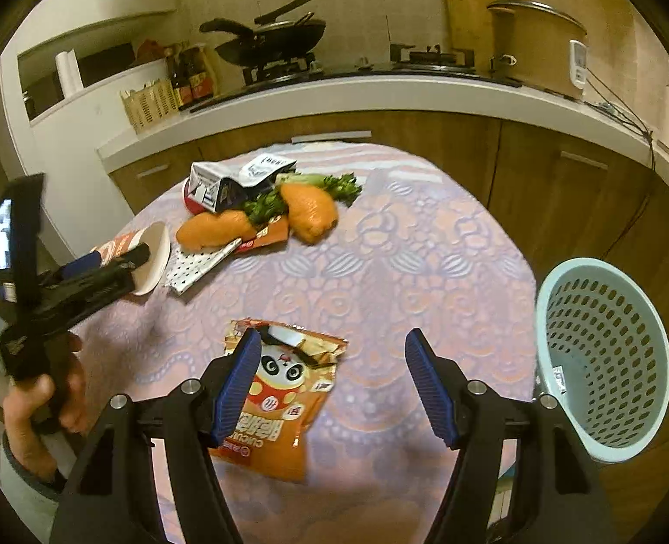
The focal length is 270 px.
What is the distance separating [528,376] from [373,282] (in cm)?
14.5

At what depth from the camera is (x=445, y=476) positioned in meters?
0.11

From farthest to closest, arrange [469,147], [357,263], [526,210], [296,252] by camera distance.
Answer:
[526,210], [469,147], [296,252], [357,263]

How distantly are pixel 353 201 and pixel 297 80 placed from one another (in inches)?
13.43

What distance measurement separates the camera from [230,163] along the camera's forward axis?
1.399 ft

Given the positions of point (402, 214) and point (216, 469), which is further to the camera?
point (402, 214)

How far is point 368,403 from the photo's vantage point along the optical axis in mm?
151

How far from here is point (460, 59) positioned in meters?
0.46

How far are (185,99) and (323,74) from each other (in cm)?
63.1

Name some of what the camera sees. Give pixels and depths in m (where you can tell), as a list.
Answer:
- wok [271, 31]
- orange panda snack bag [279, 403]: 0.154 m
- pale blue perforated basket [604, 356]

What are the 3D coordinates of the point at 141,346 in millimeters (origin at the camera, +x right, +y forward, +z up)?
(-187, 202, -72)

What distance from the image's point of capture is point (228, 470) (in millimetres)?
129

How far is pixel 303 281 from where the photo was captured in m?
0.23

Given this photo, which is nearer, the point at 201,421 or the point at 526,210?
the point at 201,421

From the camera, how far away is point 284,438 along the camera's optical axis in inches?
5.00

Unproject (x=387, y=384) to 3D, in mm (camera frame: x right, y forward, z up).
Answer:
(34, 158, -72)

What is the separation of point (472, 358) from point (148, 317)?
0.963 feet

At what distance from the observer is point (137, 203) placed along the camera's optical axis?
2.112 ft
